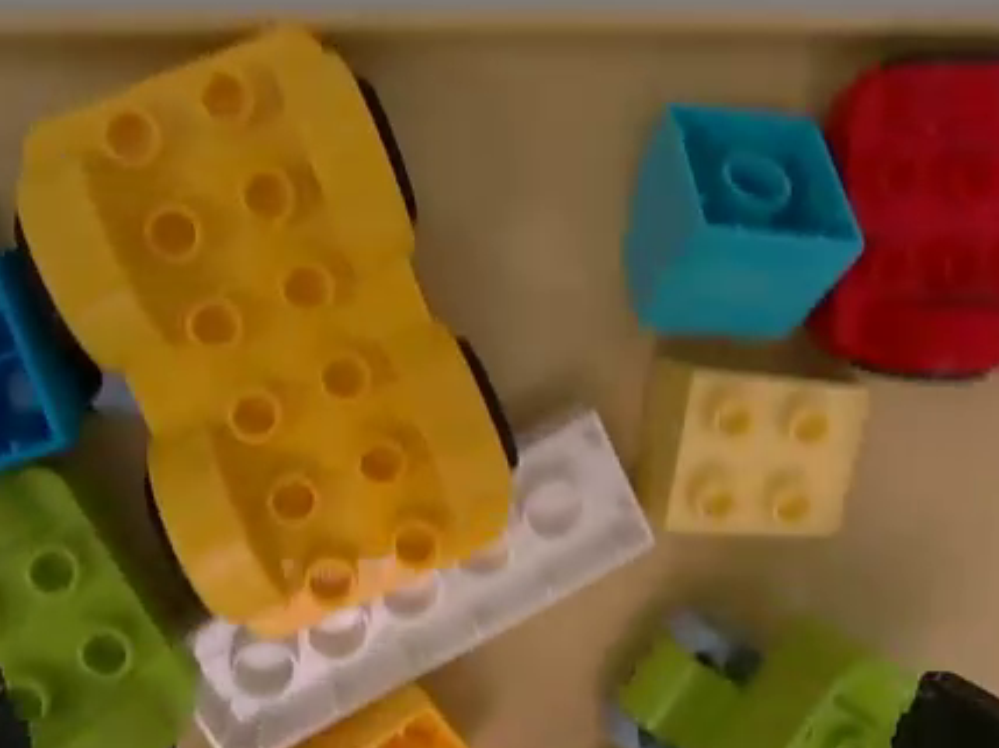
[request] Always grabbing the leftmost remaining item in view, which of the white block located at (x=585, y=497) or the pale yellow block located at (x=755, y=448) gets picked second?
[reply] the pale yellow block
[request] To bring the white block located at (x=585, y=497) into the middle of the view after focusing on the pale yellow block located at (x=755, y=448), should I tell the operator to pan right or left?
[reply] left
